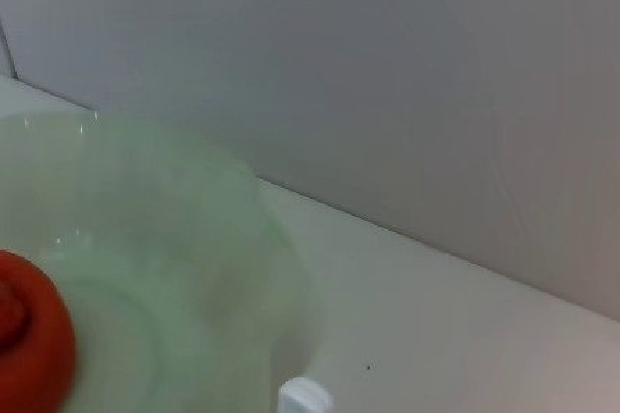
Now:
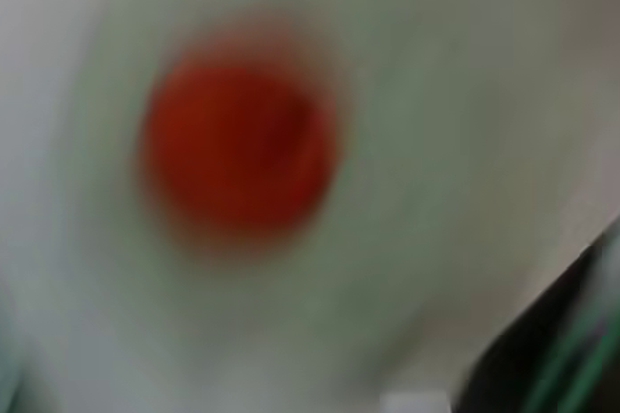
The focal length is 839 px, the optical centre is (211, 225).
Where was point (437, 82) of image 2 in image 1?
[174, 271]
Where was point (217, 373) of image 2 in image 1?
out of view
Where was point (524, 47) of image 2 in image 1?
[255, 228]
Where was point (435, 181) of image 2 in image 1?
[175, 377]
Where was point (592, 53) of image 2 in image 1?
[324, 223]
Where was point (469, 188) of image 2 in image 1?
[209, 380]
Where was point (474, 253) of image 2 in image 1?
out of view
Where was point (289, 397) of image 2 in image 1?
out of view
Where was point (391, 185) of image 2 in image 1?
[131, 387]
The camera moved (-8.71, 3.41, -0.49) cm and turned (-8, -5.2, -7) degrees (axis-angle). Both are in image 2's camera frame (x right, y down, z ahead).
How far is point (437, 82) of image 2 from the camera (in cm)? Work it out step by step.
Same point in image 1: (174, 271)
Lens distortion: small
Without the rotation = (174, 271) rotated by (8, 5.2, 7) degrees = (252, 154)
Shift in x = 252 - 437 = -185 px
Pixels from centre = 252 - 211 = 41 px
Depth = (focal length × move right - pixels from centre × move ahead) / shift = (839 × (-8.71) - 41 × (-0.49)) / (-185) = (-7307.69 - (-20.09)) / (-185) = -7287.6 / (-185) = 39.4 cm
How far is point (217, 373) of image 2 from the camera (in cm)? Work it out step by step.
Same point in image 1: out of view, so can't triangulate
Estimated depth ≈ 34.4 cm
